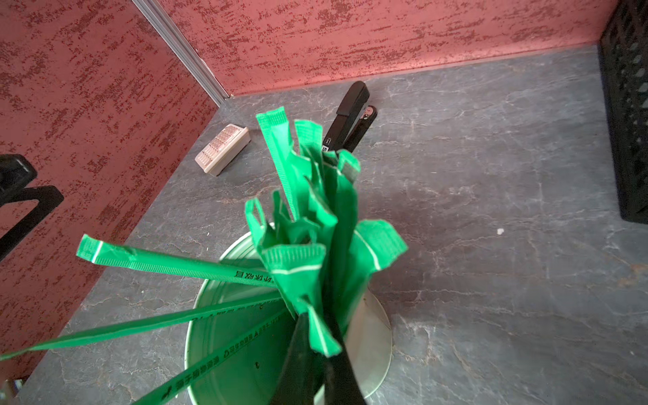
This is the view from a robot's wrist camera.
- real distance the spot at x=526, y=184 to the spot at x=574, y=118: 4.1 inches.
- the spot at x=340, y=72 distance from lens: 20.3 inches.
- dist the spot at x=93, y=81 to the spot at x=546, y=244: 30.9 inches.
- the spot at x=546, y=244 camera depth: 8.7 inches.
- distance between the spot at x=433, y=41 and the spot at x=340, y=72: 7.5 inches.
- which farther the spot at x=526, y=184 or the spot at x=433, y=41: The spot at x=433, y=41.
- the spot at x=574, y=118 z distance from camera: 10.6 inches.
